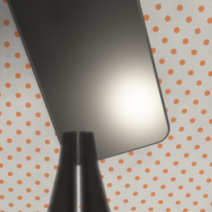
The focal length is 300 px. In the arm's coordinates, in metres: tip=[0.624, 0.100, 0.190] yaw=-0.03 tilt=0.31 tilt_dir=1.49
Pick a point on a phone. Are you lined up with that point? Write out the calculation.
Phone: pixel (94, 71)
Going straight down, the gripper lands at: (74, 72)
Gap right in the picture ≈ 0.012 m
Gap up in the picture ≈ 0.000 m
Picture right, in the arm's axes = (cos(yaw), sin(yaw)) = (cos(-0.03), sin(-0.03)) = (1.000, -0.030)
Picture up, in the arm's axes = (-sin(yaw), cos(yaw)) = (0.030, 1.000)
Move = gap right × picture right + gap up × picture up = 0.012 × (1.000, -0.030) + 0.000 × (0.030, 1.000) = (0.012, 0.000) m
Goal = tip + move = (0.624, 0.100) + (0.012, 0.000) = (0.636, 0.100) m
Length of the move = √(0.012² + 0.000²) = 0.012 m
Lined up (within 0.02 m)? 0.012 < 0.02, so yes
